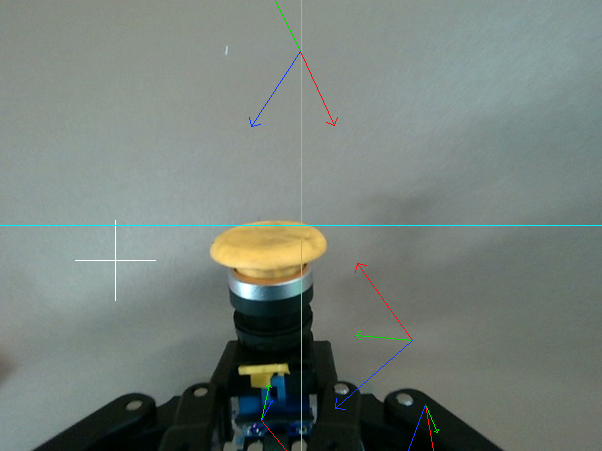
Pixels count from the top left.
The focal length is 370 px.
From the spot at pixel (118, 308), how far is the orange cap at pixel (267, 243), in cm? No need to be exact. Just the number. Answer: 19
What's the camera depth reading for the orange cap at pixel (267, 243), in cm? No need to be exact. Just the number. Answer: 12
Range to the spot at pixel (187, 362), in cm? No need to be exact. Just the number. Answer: 25
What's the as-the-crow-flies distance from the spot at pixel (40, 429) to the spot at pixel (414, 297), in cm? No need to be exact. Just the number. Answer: 30
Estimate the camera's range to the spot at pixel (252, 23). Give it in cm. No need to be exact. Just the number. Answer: 22
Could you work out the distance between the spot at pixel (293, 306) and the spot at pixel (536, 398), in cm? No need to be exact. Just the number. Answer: 19
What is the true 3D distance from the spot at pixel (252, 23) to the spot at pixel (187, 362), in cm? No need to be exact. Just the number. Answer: 23
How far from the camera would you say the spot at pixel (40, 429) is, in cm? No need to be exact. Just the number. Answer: 28
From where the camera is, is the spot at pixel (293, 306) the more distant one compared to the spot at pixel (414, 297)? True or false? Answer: false
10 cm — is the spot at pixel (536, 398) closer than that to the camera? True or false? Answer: false
